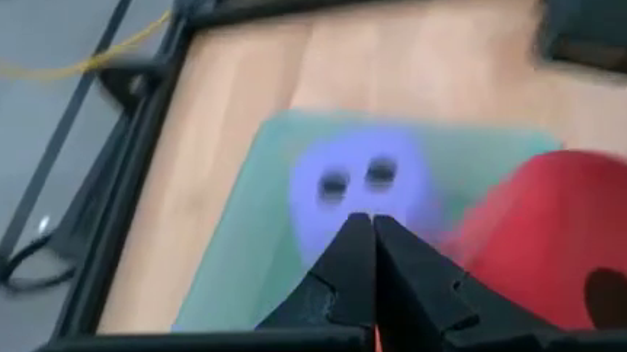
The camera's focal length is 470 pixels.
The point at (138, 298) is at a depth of 0.309 metres.
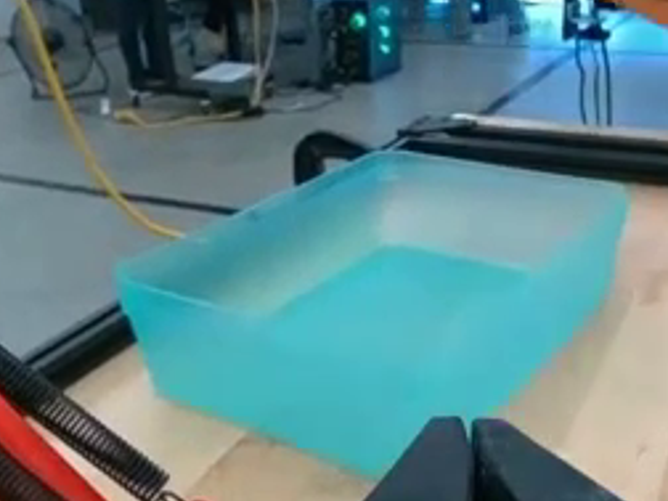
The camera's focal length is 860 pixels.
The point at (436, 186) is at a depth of 0.586 metres.
